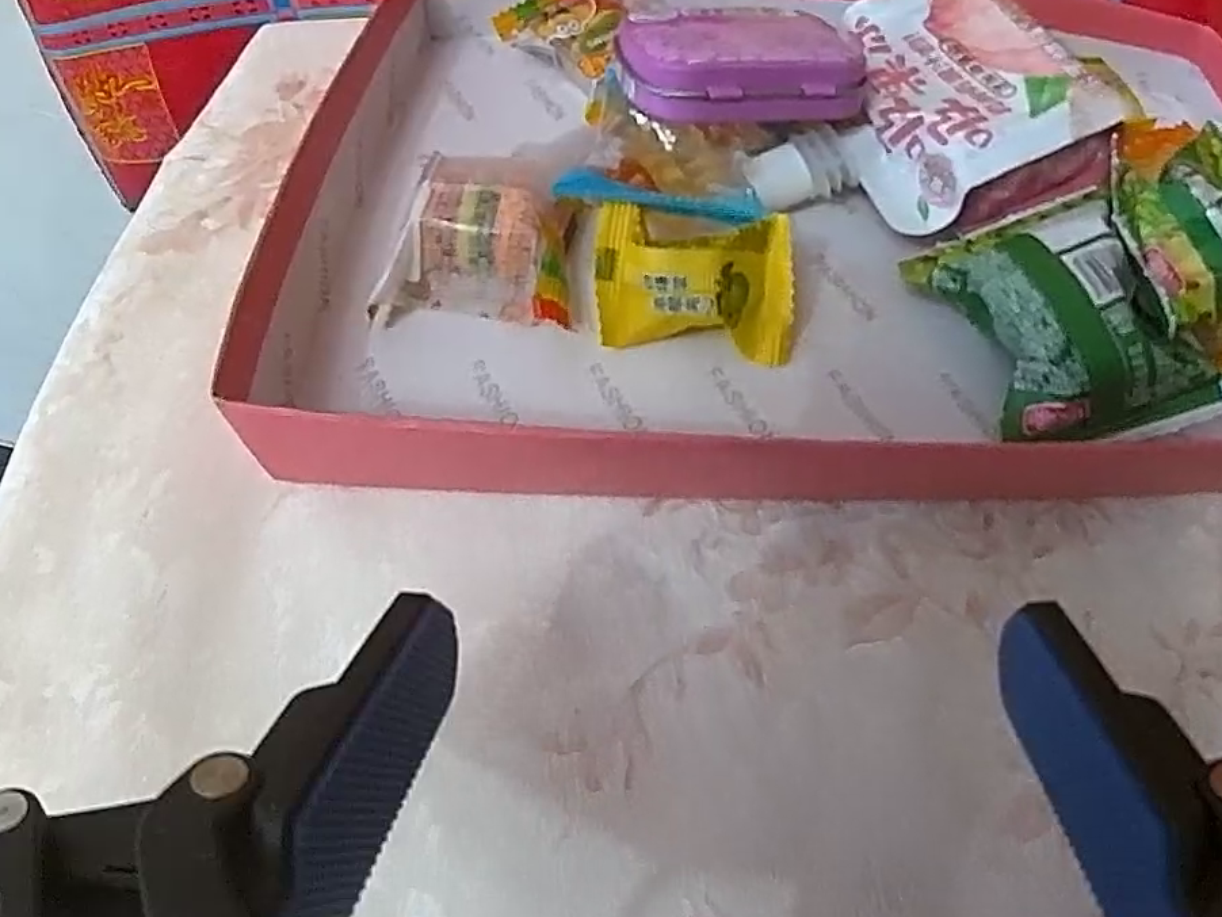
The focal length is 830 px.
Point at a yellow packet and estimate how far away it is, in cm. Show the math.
Pixel: (690, 294)
Edges: (594, 276), (795, 292)
Apparent size = √((795 − 594)² + (292 − 276)²) = 202 px
Real size ≈ 4.4 cm
Distance = focal length × real size / apparent size = 830 × 4.4 / 202 = 18.1 cm
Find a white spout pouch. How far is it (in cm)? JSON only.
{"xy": [939, 103], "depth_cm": 19.3}
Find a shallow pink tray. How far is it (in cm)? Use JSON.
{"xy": [795, 459], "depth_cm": 14.7}
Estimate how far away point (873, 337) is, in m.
0.19
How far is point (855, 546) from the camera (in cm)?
16.4
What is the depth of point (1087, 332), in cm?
15.6
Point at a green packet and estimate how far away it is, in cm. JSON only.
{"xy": [1081, 342], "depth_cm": 15.5}
